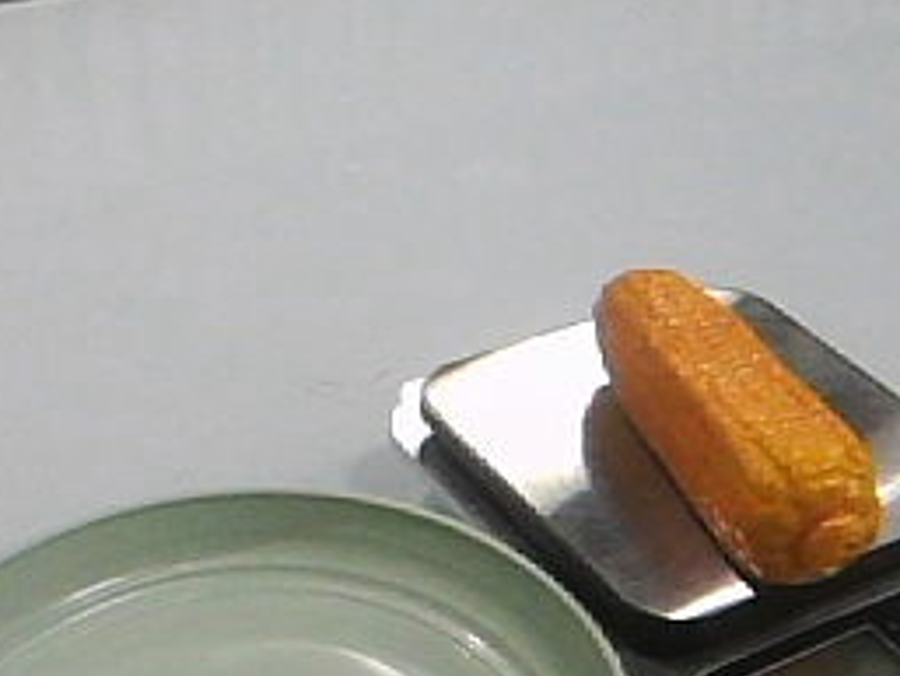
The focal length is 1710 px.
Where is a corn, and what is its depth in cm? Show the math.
Location: (779, 478)
Opposite edges: (669, 470), (792, 372)
Size in the image = √((792 − 669)² + (470 − 372)²) = 157 px
Physical size ≈ 4.4 cm
Distance from the camera = focal length × physical size / size in the image = 1710 × 4.4 / 157 = 47.9 cm
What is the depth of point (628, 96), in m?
0.815
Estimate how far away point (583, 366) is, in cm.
55.2
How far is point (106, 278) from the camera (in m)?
0.663
